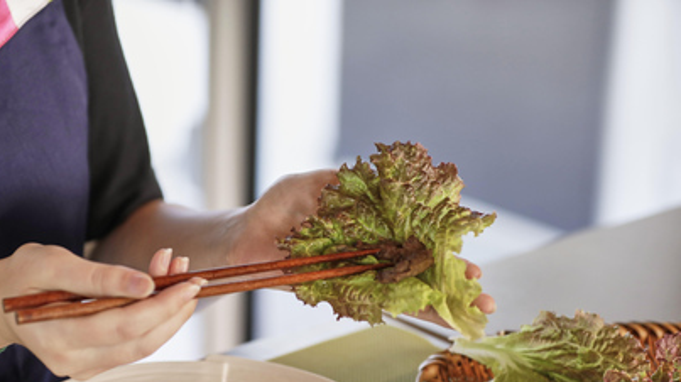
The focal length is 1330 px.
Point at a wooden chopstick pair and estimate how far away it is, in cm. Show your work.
Pixel: (90, 306)
Opposite edges: (5, 310), (387, 262)
Size in pixels = sqrt((387 - 5)^2 + (310 - 262)^2) = 385 px
True size ≈ 20.5 cm
Depth = focal length * true size / size in pixels = 1330 * 20.5 / 385 = 70.8 cm
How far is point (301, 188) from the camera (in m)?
0.89
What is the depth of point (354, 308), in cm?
81.3
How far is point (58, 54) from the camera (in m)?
1.01
